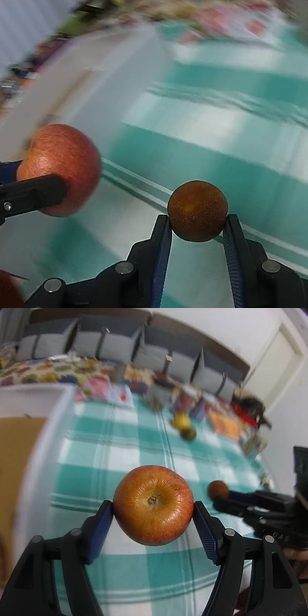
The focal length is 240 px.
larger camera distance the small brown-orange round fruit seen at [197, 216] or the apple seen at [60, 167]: the apple
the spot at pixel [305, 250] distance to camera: 0.178 m
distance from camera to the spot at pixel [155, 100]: 0.412 m
